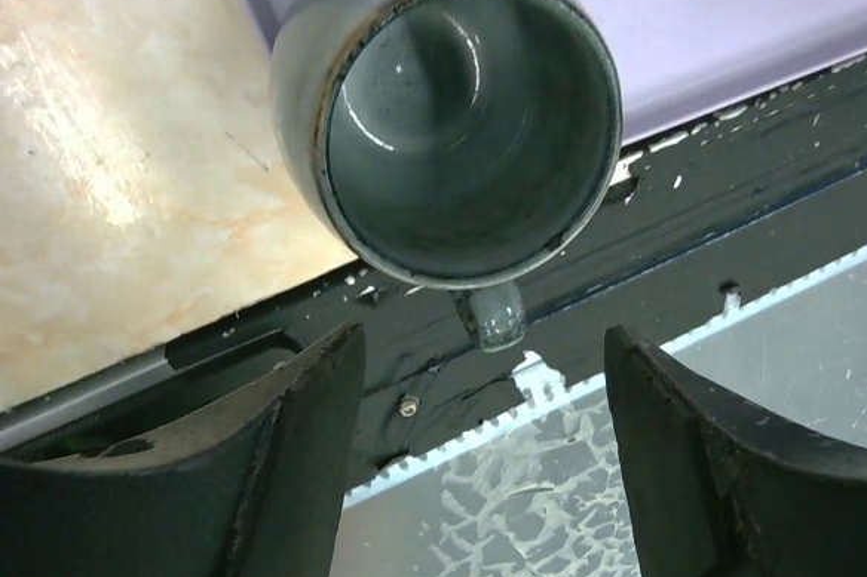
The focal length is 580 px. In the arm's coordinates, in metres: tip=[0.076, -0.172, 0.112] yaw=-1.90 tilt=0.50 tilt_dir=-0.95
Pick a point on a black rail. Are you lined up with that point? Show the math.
Black rail: at (772, 153)
Going straight down, the gripper lands at: (460, 291)
Error right in the image ≈ 0.179 m
Error up in the image ≈ 0.003 m
Image right, in the arm's axes = (cos(yaw), sin(yaw)) = (cos(-1.90), sin(-1.90)) = (-0.323, -0.946)
Image up, in the arm's axes = (-sin(yaw), cos(yaw)) = (0.946, -0.323)
Move = error right * image right + error up * image up = 0.179 * (-0.323, -0.946) + 0.003 * (0.946, -0.323) = (-0.055, -0.170) m
New position = tip + move = (0.076, -0.172) + (-0.055, -0.170) = (0.021, -0.342) m
Distance to move = sqrt((-0.055)^2 + (-0.170)^2) = 0.179 m
Lined up (within 0.02 m)? 0.179 >= 0.02, so no
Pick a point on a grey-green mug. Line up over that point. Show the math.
Grey-green mug: at (468, 129)
Going straight down, the gripper lands at: (460, 291)
Error right in the image ≈ 0.021 m
Error up in the image ≈ 0.031 m
Image right, in the arm's axes = (cos(yaw), sin(yaw)) = (cos(-1.90), sin(-1.90)) = (-0.323, -0.946)
Image up, in the arm's axes = (-sin(yaw), cos(yaw)) = (0.946, -0.323)
Move = error right * image right + error up * image up = 0.021 * (-0.323, -0.946) + 0.031 * (0.946, -0.323) = (0.023, -0.030) m
New position = tip + move = (0.076, -0.172) + (0.023, -0.030) = (0.099, -0.202) m
Distance to move = sqrt(0.023^2 + (-0.030)^2) = 0.038 m
Lined up before the move (within 0.02 m)? 0.038 >= 0.02, so no
